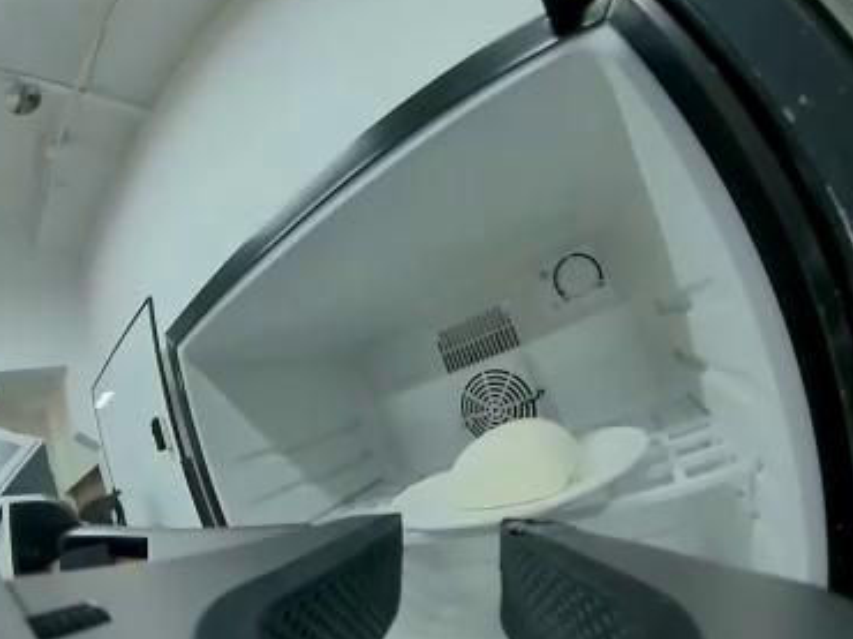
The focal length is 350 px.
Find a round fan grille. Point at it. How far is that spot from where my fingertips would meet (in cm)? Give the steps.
Where the fingertips would meet: at (428, 512), depth ≈ 10.7 cm
Round fan grille: at (496, 395), depth ≈ 33.8 cm
Forward = object depth - fingertip depth = 33.8 - 10.7 = 23.1 cm
Right of the fingertips ≈ 5.3 cm
Down from the fingertips ≈ -0.7 cm
Total distance = sqrt(forward^2 + right^2 + down^2) = sqrt(23.1^2 + 5.3^2 + (-0.7)^2) = 23.7 cm
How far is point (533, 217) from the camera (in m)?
0.24
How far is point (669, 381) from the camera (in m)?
0.27
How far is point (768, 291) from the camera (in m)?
0.09
